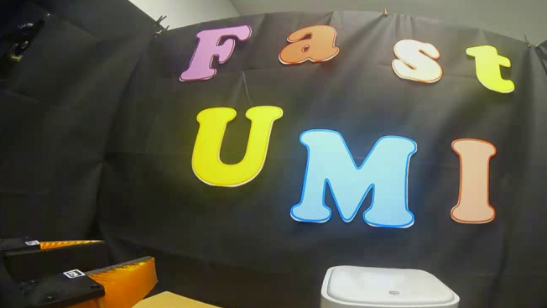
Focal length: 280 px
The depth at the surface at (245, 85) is 0.95 m.
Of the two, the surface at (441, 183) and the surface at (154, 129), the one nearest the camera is the surface at (441, 183).
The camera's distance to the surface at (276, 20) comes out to 1.05 m.
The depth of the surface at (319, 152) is 0.79 m.
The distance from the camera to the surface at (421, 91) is 0.79 m.
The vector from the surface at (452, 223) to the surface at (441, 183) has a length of 0.14 m.
